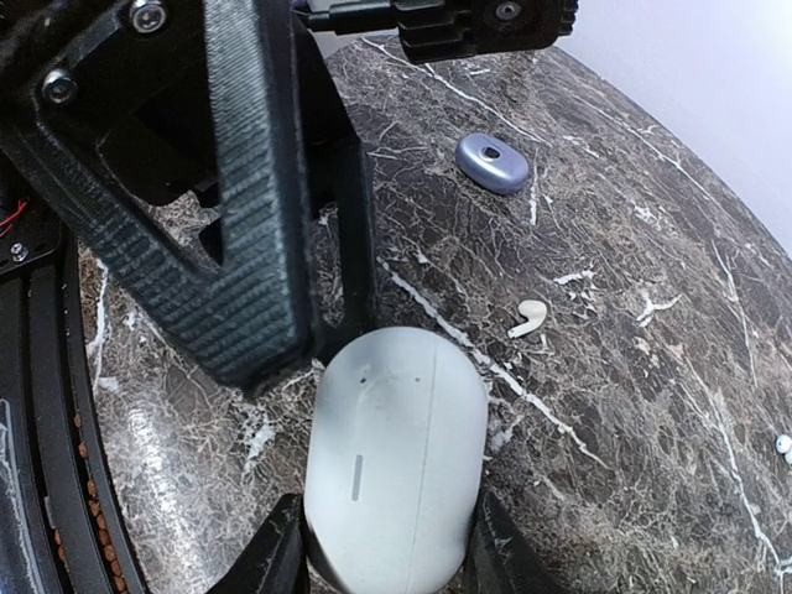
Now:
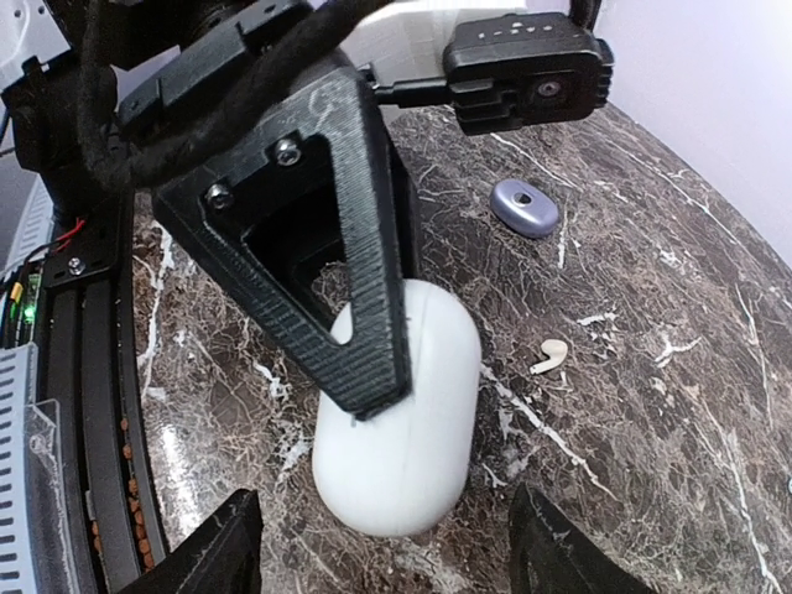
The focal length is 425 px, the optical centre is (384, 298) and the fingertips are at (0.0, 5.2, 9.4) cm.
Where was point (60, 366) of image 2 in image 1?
[7, 362]
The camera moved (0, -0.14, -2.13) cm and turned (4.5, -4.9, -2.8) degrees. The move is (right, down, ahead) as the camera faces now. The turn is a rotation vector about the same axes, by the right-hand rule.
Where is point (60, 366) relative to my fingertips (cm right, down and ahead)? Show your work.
Match in image 1: (7, 362)
Lens distortion: too large to triangulate
Depth: about 22.5 cm
Right of the camera: about -21.7 cm
Down from the camera: about 4.6 cm
Offset = (right, down, depth) - fingertips = (-21.7, 4.6, 22.5) - (0.0, 5.2, 9.4) = (-21.7, -0.6, 13.1) cm
Between the fingers? no
